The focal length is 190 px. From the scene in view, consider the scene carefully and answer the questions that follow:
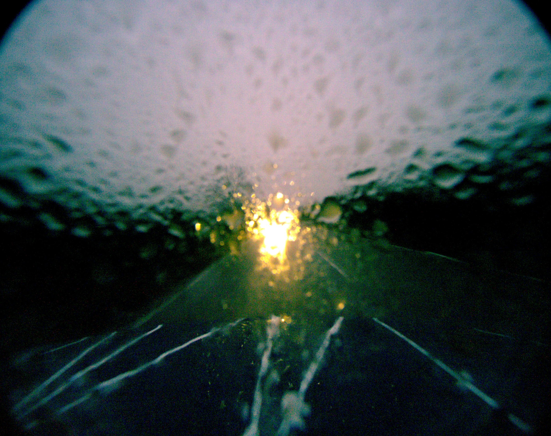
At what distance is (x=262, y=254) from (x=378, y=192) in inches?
747

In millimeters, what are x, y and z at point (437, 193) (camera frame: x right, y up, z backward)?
(11714, 1954, -14067)

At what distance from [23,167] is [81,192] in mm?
1347

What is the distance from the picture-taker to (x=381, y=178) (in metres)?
23.2

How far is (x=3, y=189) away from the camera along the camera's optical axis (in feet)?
15.1

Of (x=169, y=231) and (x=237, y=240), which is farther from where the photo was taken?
(x=237, y=240)

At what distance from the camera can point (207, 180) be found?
3539 cm

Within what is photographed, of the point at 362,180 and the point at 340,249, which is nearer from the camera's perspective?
the point at 340,249

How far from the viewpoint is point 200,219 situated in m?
17.7

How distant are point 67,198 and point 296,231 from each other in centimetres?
1965

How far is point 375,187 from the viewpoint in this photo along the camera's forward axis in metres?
22.1

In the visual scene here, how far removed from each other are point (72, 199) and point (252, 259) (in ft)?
20.8

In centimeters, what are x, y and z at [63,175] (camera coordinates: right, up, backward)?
(-673, 139, -609)

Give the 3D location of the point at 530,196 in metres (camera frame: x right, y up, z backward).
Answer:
(11.31, 1.06, -8.63)

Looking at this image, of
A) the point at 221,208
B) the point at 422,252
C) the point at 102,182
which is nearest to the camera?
the point at 102,182

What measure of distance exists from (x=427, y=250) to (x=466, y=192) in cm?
519

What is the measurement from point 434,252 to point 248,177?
35907mm

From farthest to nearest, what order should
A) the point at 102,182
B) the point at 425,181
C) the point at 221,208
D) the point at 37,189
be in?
the point at 221,208 → the point at 425,181 → the point at 102,182 → the point at 37,189

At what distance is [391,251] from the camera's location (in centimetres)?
884

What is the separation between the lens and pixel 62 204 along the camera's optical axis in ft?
19.0

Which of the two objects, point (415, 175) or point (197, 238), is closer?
point (197, 238)

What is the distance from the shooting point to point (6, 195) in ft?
15.3

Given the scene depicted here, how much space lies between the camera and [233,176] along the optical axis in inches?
1477
